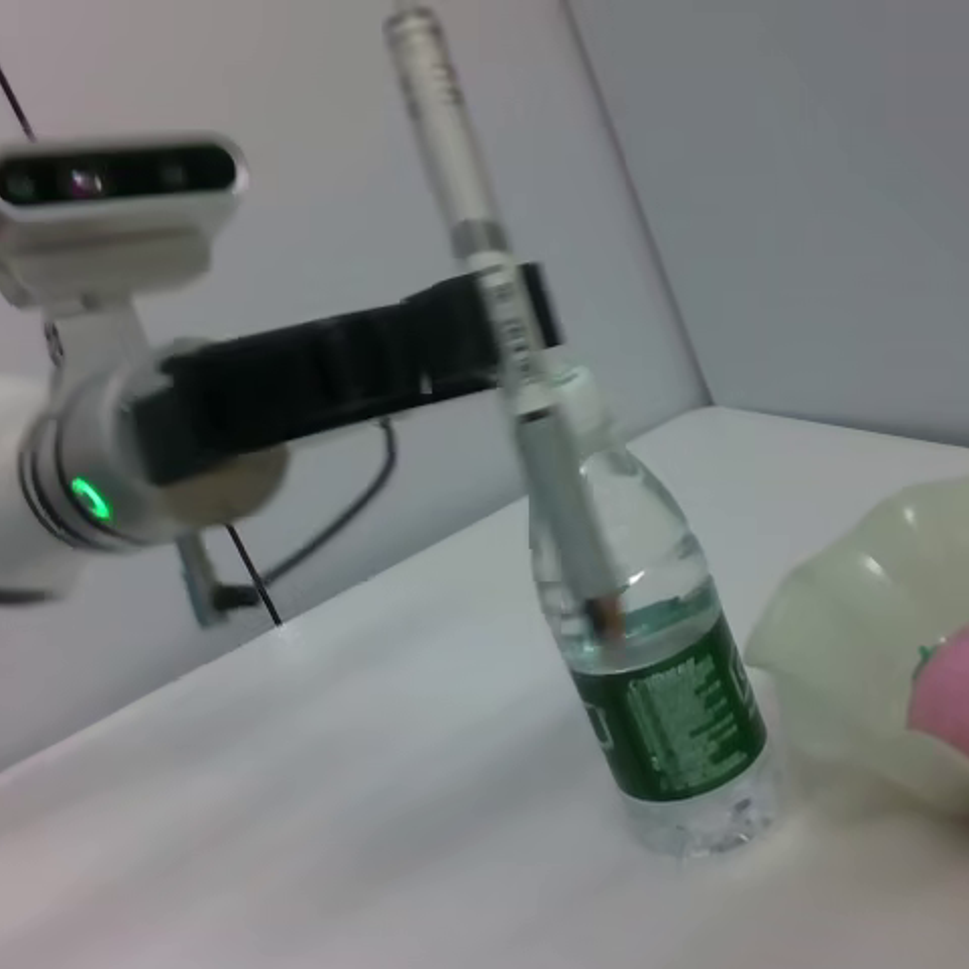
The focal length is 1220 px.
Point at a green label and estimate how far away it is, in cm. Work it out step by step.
Position in the image: (679, 725)
Endpoints: (601, 747), (750, 690)
Apparent size = sqrt((750 - 601)^2 + (747 - 690)^2) = 160 px
Actual size ≈ 5.6 cm
Depth = focal length * actual size / apparent size = 1220 * 5.6 / 160 = 42.7 cm
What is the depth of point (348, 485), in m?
0.86
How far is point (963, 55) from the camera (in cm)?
56.7
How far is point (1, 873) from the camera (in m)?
0.64
